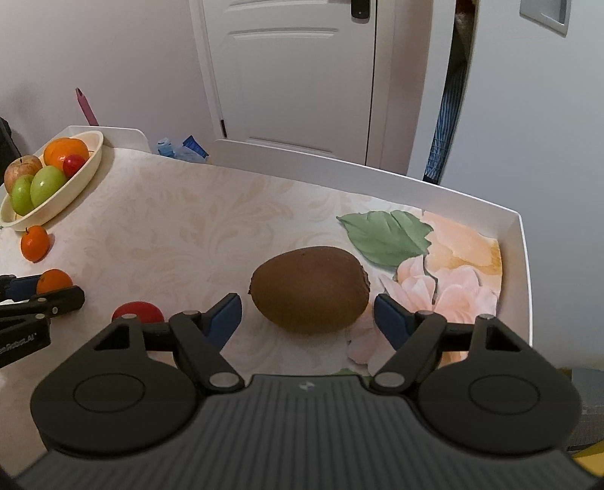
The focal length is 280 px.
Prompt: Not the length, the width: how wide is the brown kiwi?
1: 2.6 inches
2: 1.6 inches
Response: 1

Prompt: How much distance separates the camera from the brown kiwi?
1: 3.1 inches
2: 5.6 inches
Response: 2

